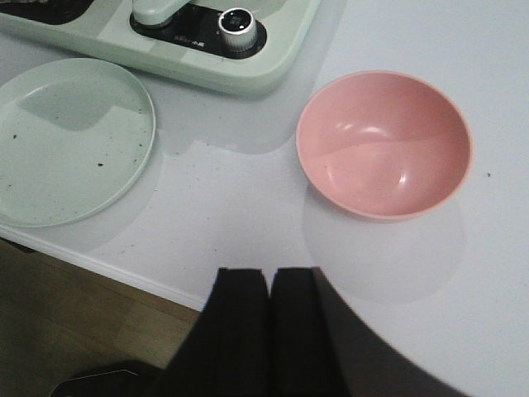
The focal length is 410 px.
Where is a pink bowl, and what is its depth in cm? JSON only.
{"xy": [384, 144], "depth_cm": 37.1}
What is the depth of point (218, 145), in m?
0.39
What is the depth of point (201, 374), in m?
0.07
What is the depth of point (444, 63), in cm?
41.8
